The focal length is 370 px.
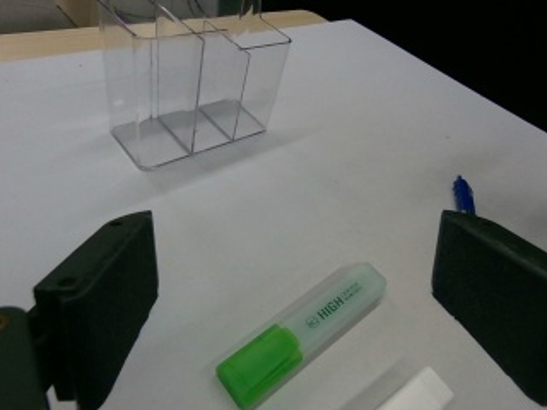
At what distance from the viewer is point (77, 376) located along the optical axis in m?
0.064

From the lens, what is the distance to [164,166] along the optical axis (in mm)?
286

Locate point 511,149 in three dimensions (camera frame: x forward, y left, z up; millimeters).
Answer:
(433, -277, 65)

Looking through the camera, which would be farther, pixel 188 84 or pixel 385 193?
pixel 385 193

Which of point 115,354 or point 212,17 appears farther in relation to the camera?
point 212,17

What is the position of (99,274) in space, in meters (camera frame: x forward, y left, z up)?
(0.067, 0.032, -0.013)

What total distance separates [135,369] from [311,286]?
0.374ft

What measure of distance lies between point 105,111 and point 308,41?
319 millimetres

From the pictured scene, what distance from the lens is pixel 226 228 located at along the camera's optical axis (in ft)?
0.847

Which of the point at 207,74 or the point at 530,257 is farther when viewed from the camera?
the point at 207,74

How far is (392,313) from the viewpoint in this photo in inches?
9.46

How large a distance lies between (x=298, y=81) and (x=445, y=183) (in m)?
0.199

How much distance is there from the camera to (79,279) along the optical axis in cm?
6.4

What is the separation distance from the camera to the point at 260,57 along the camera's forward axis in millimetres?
273

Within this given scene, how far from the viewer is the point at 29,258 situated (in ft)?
0.688

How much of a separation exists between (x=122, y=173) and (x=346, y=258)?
174mm

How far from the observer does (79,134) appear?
290mm

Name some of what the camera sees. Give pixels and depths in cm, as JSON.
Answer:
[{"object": "highlighter", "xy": [301, 333], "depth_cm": 20.1}]
